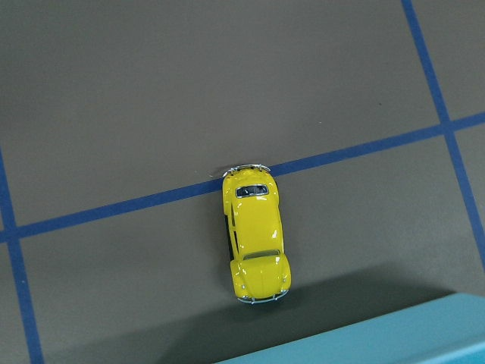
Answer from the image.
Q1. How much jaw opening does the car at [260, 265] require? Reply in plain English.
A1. Something like 4.3 cm.

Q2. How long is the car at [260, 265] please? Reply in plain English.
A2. Around 11.0 cm long.

